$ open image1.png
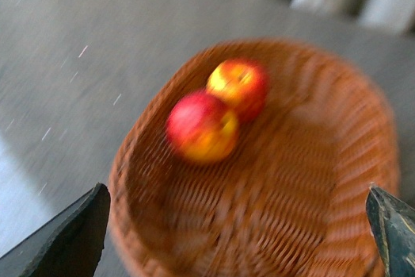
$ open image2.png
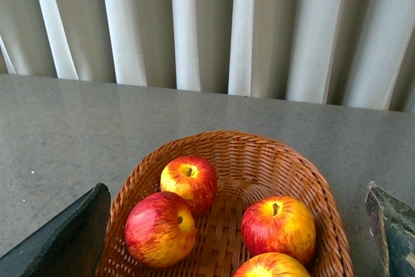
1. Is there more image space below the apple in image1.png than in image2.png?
yes
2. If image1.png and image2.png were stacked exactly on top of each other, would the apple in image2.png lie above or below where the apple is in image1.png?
below
